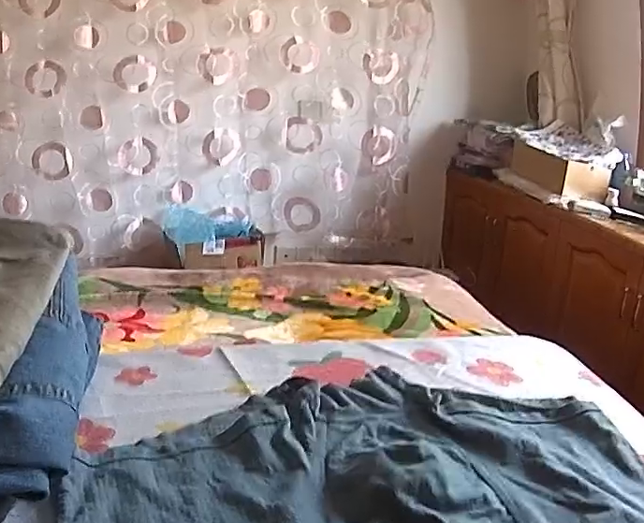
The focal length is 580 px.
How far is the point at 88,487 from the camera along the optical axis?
1.031ft

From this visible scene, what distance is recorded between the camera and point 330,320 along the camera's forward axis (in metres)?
1.323

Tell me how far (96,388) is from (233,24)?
189.4 centimetres

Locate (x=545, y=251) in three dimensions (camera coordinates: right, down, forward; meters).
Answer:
(0.771, -0.071, 1.913)

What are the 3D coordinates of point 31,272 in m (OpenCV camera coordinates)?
(-0.200, 0.002, 0.372)

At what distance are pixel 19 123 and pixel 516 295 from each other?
189.3 cm

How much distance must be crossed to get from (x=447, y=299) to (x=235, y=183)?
100.9 cm

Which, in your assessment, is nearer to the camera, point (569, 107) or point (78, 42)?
point (78, 42)

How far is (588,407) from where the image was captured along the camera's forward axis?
0.460 meters

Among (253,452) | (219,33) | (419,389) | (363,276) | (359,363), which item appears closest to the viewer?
(253,452)

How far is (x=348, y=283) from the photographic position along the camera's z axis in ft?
5.132

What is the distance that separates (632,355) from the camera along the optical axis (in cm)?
153.0

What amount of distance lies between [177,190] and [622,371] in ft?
5.406

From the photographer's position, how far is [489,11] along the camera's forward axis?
232.1 cm

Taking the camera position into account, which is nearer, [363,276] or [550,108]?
[363,276]

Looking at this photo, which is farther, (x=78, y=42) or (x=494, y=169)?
(x=494, y=169)

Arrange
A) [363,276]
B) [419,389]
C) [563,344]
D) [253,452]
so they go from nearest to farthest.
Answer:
[253,452] → [419,389] → [363,276] → [563,344]

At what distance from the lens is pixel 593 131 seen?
2052mm

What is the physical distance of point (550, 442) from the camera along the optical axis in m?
0.418

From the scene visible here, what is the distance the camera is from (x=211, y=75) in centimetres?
207.4

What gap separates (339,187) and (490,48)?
953mm

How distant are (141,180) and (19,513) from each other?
1919 mm

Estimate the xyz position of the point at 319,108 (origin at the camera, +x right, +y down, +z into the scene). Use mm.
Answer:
(12, -596, 2214)
